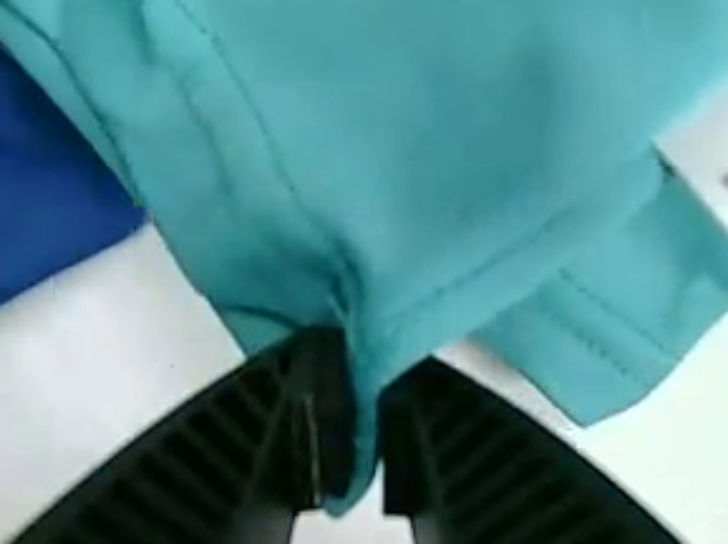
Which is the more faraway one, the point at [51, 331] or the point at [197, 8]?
The more distant is the point at [51, 331].
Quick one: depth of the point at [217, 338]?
8.2 inches, roughly.
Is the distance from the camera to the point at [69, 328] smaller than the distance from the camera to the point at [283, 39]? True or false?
False
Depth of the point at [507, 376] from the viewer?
Roughly 8.0 inches from the viewpoint.
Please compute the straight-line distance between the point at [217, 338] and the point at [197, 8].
2.6 inches or so.
